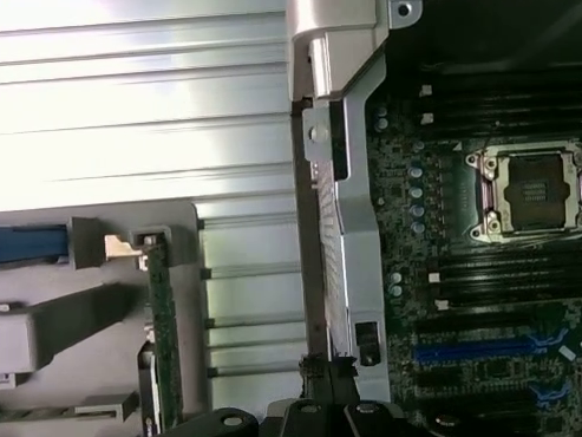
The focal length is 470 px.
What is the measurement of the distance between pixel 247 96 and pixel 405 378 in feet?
0.827

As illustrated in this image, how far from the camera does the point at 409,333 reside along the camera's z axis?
35.0 centimetres

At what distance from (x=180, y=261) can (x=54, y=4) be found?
0.751 feet

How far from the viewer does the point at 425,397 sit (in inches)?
13.78

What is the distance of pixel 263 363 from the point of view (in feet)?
1.208

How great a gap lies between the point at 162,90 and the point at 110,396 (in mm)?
244

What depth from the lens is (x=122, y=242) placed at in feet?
1.199

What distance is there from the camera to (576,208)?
0.346 metres

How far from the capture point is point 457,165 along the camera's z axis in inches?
13.86

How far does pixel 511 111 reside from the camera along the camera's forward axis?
0.350 metres

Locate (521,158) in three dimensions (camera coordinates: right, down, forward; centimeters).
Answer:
(17.5, -4.5, 35.0)

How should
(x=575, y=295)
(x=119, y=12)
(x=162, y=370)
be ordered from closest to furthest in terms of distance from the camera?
(x=162, y=370) → (x=575, y=295) → (x=119, y=12)

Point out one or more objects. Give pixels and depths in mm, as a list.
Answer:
- case wall (333, 187): 223 mm
- gpu (163, 328): 304 mm

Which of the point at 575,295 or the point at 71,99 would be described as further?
the point at 71,99

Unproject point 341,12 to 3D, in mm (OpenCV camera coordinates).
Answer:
(22, -89, 204)

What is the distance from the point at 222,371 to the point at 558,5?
0.327 m

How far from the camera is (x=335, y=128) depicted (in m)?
0.220

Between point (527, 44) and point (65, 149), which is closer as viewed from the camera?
point (527, 44)
